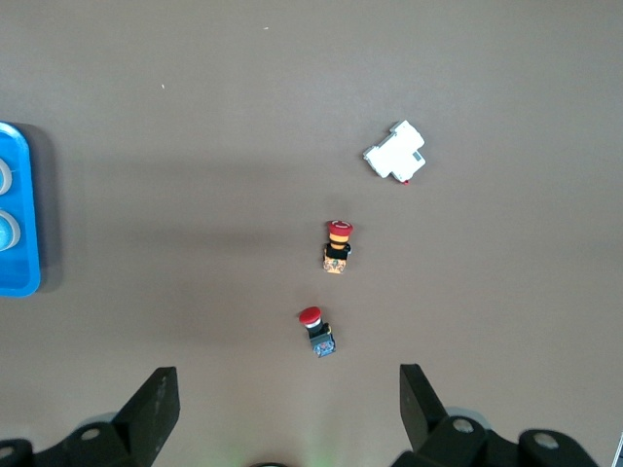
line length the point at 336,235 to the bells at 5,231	48.2 cm
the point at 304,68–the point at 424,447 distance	52.5 cm
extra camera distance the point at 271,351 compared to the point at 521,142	8.6 cm
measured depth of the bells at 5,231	54.1 cm
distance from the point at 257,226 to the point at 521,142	42.0 cm
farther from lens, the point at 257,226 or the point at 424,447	The point at 257,226
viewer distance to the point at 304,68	53.2 cm
